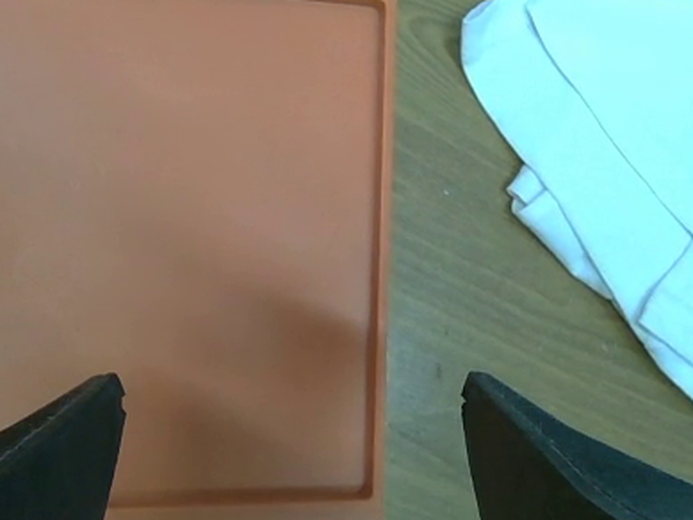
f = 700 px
Give me the range from the camera to the point at [166, 205].
0.178m

Find the depth of the point at [613, 396].
0.371m

Tell me how far it is between the point at [533, 248] and the point at [166, 205].
0.231m

Where along the depth axis is the point at [280, 389], counting from the camera?
0.184m

How far back from the lens is the point at [533, 248]?
0.361m

Is the point at [125, 349] nearer to the camera than the point at [603, 127], or the other way round?
the point at [125, 349]

